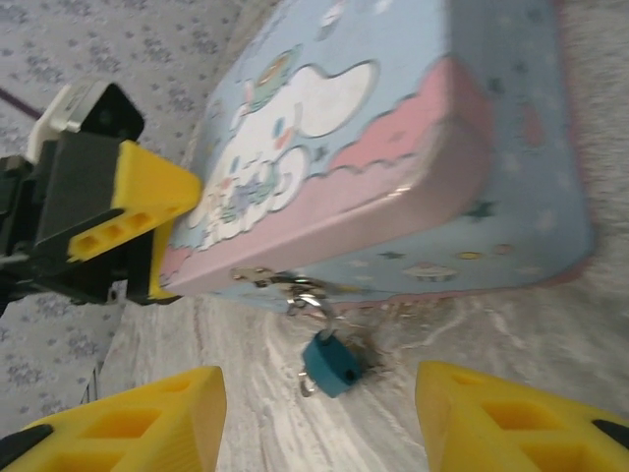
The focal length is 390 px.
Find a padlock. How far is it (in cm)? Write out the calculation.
Position in the image: (330, 364)
Endpoints: (305, 351), (344, 390)
Span in the image = √((344 − 305)² + (390 − 351)²) = 55 px
Real span ≈ 2.2 cm
Distance from the camera = focal length × real span ÷ span in the image = 390 × 2.2 ÷ 55 = 15.6 cm
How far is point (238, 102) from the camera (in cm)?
18.0
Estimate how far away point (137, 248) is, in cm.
24.0
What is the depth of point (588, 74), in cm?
12.8
